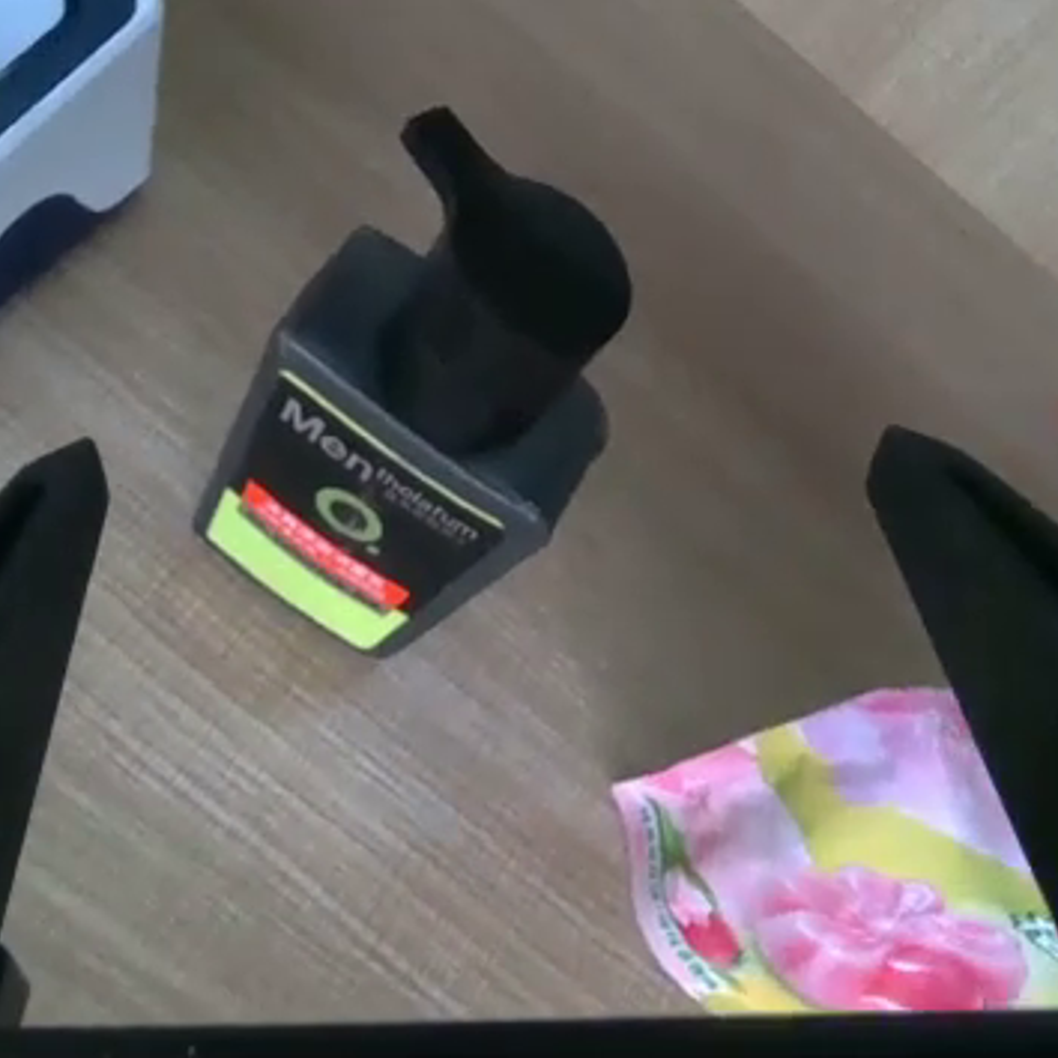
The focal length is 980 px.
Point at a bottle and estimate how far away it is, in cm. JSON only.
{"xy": [410, 431], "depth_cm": 17.0}
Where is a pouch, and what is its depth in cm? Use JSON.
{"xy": [844, 880], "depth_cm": 18.3}
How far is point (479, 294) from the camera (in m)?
0.14
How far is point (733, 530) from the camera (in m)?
0.31
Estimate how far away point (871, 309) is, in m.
0.38
